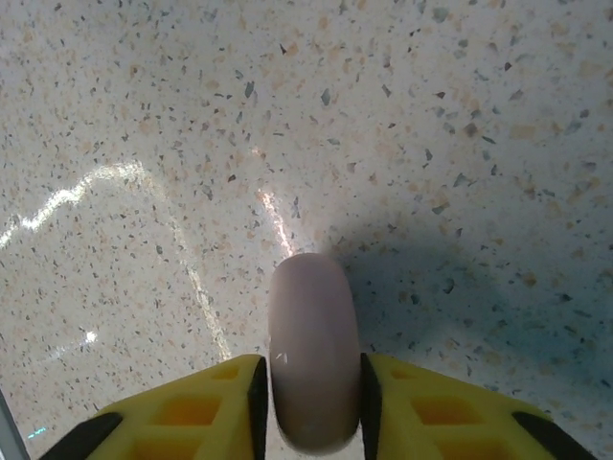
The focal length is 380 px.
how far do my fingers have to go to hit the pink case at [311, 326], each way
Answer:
left by 0.0 inches / up by 0.7 inches / back by 0.1 inches
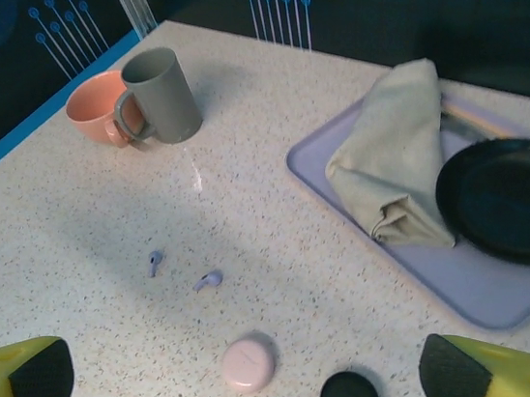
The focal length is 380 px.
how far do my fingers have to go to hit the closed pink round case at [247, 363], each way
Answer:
right by 0.2 inches / down by 8.1 inches / forward by 7.2 inches
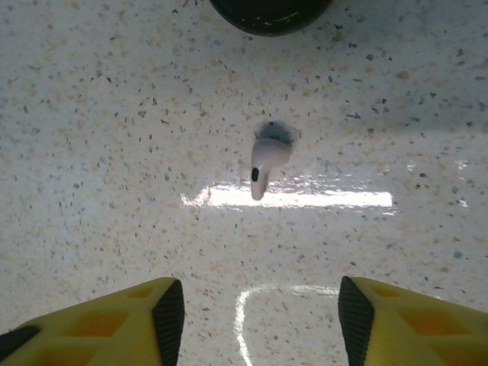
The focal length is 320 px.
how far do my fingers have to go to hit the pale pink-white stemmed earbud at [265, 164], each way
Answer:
right by 0.1 inches / up by 0.7 inches / forward by 2.0 inches
